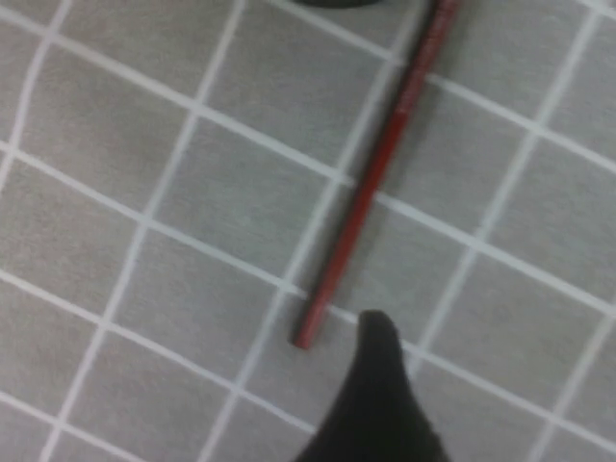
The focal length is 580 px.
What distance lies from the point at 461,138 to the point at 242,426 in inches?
4.61

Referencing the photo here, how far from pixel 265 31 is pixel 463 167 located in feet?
0.238

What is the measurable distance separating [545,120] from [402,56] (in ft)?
0.152

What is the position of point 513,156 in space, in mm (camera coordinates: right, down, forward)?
(64, -24, 176)

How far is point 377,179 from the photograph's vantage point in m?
0.178

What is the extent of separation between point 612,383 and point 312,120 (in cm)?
12.6

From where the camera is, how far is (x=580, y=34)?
0.558ft

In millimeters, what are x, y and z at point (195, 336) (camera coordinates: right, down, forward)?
(-34, 33, 191)

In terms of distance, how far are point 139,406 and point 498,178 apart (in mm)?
137

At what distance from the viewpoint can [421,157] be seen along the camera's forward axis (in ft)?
0.583

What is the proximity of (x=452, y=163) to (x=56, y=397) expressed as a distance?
5.94 inches

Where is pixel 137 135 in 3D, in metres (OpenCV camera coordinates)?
(-0.051, -0.032, 0.182)

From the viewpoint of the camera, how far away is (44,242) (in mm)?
190

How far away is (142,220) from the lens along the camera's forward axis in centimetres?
18.7

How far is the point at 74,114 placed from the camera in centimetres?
18.3

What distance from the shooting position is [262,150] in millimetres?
180

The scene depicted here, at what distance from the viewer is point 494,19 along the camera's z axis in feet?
0.560

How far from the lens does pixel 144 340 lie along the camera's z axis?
0.631 feet
